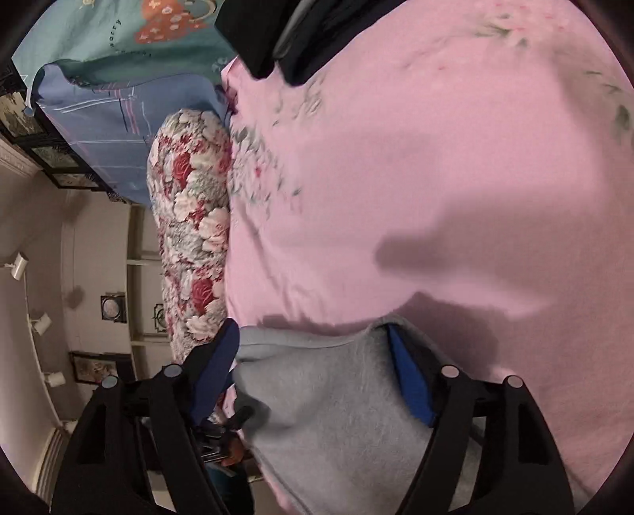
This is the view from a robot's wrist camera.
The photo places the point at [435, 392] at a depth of 67 millimetres.
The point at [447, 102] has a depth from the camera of 98 millimetres.
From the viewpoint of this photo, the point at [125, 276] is 1810 millimetres away.
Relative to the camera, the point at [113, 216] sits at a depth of 1790 millimetres.
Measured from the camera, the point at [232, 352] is 102 millimetres away.
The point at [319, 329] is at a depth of 217 millimetres.
